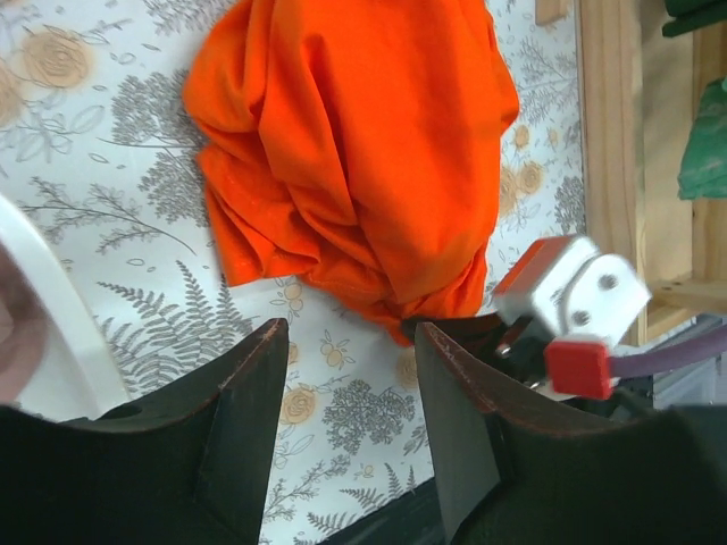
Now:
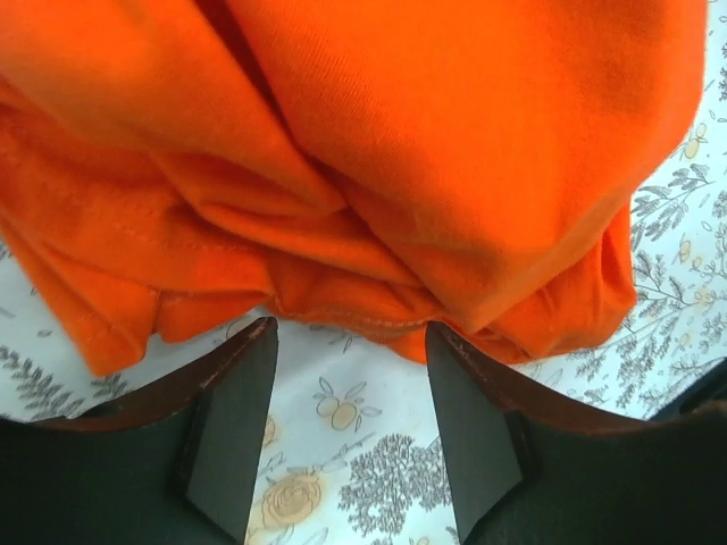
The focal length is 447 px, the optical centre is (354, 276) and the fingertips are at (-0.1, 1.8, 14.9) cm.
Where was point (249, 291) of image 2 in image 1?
[309, 259]
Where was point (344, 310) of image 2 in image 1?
[342, 282]
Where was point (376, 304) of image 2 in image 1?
[357, 280]
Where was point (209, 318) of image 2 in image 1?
[289, 269]
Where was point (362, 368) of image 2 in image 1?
[348, 329]
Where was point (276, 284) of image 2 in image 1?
[321, 258]
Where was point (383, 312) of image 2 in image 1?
[360, 285]
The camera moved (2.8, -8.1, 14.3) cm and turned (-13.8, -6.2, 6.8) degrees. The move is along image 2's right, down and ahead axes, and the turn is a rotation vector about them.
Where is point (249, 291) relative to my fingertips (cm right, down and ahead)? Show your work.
Match in image 1: (309, 259)
Lens distortion: small
With the camera's turn undone = (309, 259) rotated by (13.8, 6.2, -6.8) degrees = (349, 151)
Shift in y = 151 - 291 = -140 px
Pixels from centre = 151 - 276 = -125 px
Depth = (focal length * move down - pixels from centre * move ahead) / shift = (447 * (-8.1) - (-125) * 14.3) / (-140) = (-3620.7 - (-1787.5)) / (-140) = -1833.2 / (-140) = 13.1 cm
Right of the camera = (x - centre x) * depth / focal length = (249 - 354) * 13.1 / 447 = -3.1 cm
Down from the camera = (y - centre y) * depth / focal length = (291 - 276) * 13.1 / 447 = 0.4 cm
From the fingertips = (right, down, depth) - fingertips = (-3.1, 0.4, 13.1) - (-0.1, 1.8, 14.9) = (-3.0, -1.4, -1.8) cm
Between the fingers? no
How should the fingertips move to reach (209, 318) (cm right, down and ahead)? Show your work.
Match in image 1: (289, 269)
Lens distortion: small
With the camera's turn undone = (289, 269) rotated by (13.8, 6.2, -6.8) degrees = (330, 165)
Shift in y = 165 - 318 = -153 px
Pixels from centre = 165 - 276 = -111 px
Depth = (focal length * move down - pixels from centre * move ahead) / shift = (447 * (-8.1) - (-111) * 14.3) / (-153) = (-3620.7 - (-1587.3)) / (-153) = -2033.4 / (-153) = 13.3 cm
Right of the camera = (x - centre x) * depth / focal length = (209 - 354) * 13.3 / 447 = -4.3 cm
Down from the camera = (y - centre y) * depth / focal length = (318 - 276) * 13.3 / 447 = 1.2 cm
From the fingertips = (right, down, depth) - fingertips = (-4.3, 1.2, 13.3) - (-0.1, 1.8, 14.9) = (-4.2, -0.6, -1.6) cm
Between the fingers? maybe
